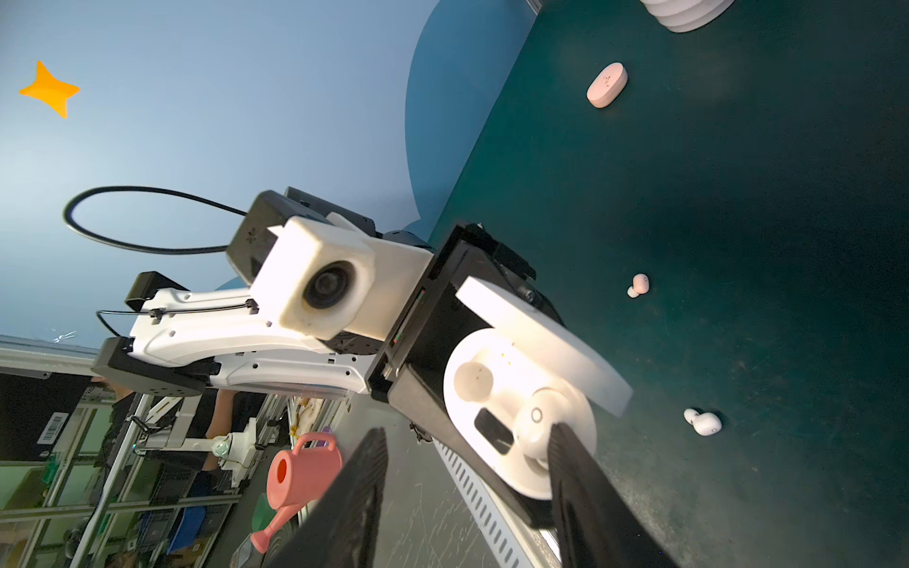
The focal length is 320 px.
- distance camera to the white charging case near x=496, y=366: 120 mm
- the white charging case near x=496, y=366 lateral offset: right 16 mm
